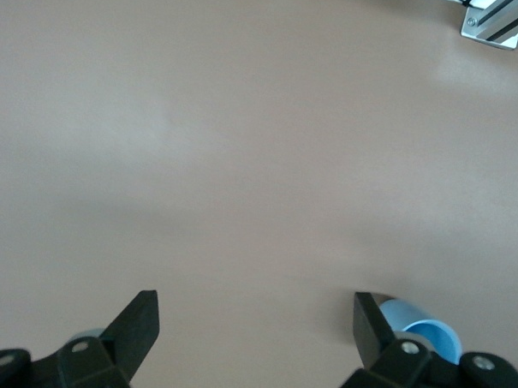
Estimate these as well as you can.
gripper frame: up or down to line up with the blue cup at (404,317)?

Down

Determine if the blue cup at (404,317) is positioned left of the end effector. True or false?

False

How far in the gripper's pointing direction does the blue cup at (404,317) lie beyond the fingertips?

Around 219 millimetres

